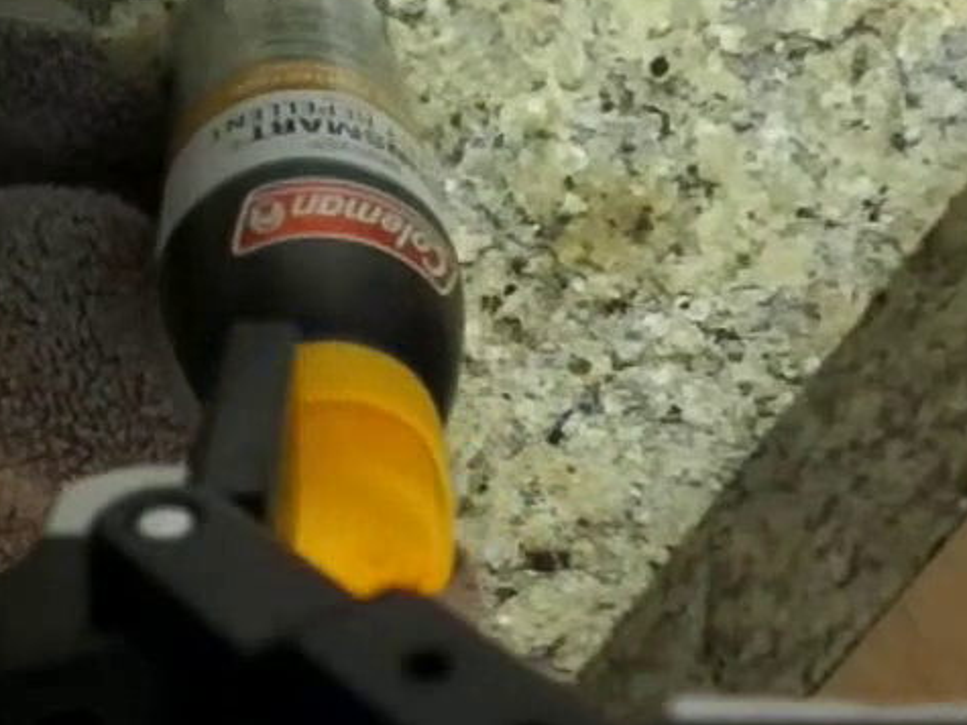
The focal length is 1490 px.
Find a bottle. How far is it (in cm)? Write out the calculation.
Location: (302, 194)
Opposite edges: (159, 272), (459, 272)
Span in the image = 459 - 159 = 300 px
Real span: about 4.9 cm
Depth = focal length * real span / span in the image = 1490 * 4.9 / 300 = 24.3 cm
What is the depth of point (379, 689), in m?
0.09
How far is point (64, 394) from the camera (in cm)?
28.2
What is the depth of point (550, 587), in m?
0.45
